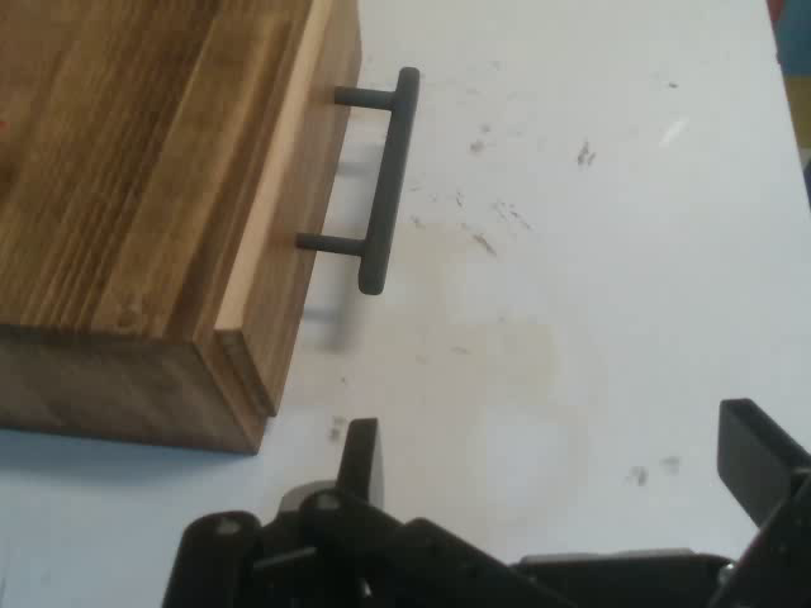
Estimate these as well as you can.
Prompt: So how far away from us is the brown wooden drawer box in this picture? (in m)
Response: 0.396 m.

